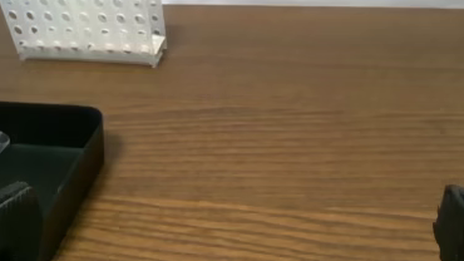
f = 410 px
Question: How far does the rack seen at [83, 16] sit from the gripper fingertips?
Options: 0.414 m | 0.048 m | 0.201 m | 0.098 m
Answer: 0.414 m

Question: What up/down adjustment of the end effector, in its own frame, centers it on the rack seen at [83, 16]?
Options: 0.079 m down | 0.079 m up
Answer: 0.079 m down

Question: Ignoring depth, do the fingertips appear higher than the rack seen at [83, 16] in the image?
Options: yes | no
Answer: no

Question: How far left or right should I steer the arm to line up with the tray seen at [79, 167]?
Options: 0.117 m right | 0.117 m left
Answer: 0.117 m left

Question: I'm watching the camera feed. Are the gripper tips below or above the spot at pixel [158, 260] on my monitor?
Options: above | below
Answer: above

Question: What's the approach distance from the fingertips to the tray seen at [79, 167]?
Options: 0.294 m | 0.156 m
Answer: 0.156 m

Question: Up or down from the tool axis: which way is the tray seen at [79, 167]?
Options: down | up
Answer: down

